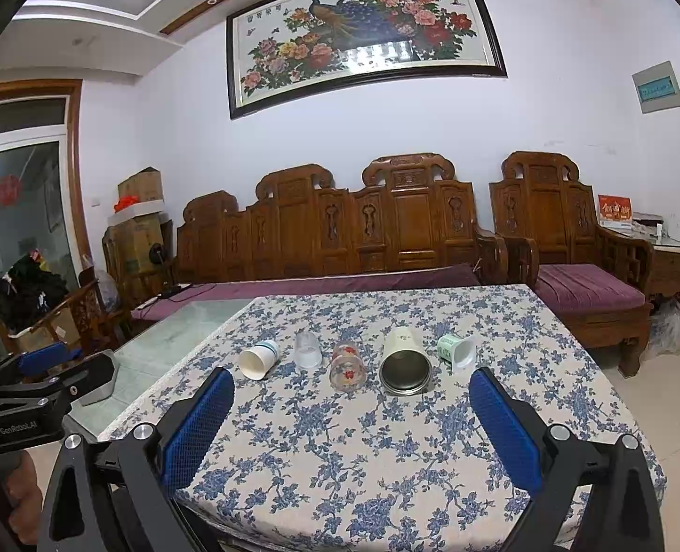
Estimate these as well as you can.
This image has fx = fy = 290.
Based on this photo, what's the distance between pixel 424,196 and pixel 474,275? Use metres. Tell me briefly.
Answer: I'd say 0.52m.
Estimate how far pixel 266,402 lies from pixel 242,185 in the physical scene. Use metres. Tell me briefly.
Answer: 1.71m or so.
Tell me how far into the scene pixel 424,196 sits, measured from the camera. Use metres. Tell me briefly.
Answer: Somewhere near 1.52m.
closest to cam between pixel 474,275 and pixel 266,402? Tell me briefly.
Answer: Pixel 266,402.
